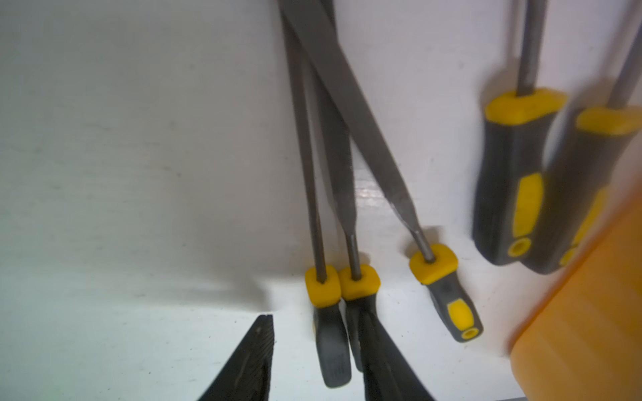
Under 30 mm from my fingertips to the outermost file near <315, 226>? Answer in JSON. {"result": false}
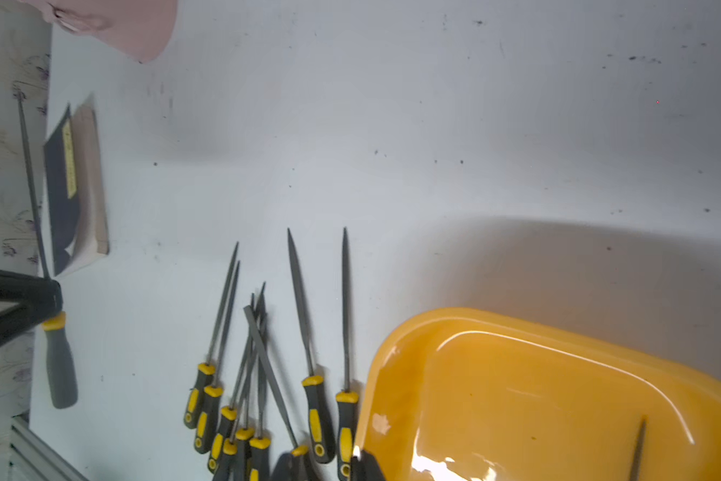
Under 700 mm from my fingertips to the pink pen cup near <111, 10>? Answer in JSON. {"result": true}
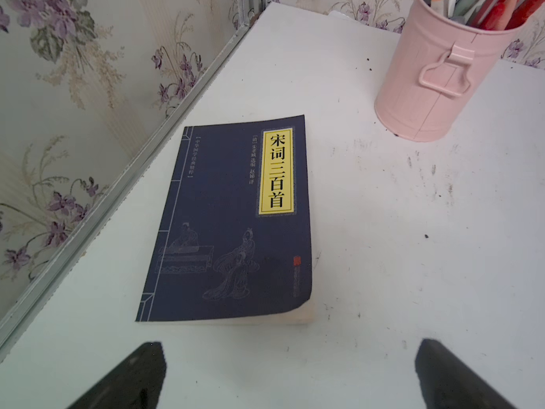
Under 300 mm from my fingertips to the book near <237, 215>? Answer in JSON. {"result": true}
